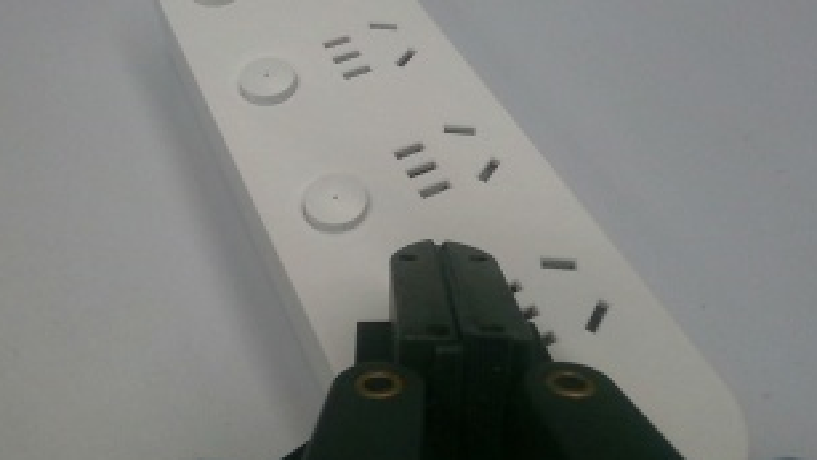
Input: What's the depth to the round button at pixel x=333, y=195? Say it as you would aloud.
Output: thirteen centimetres
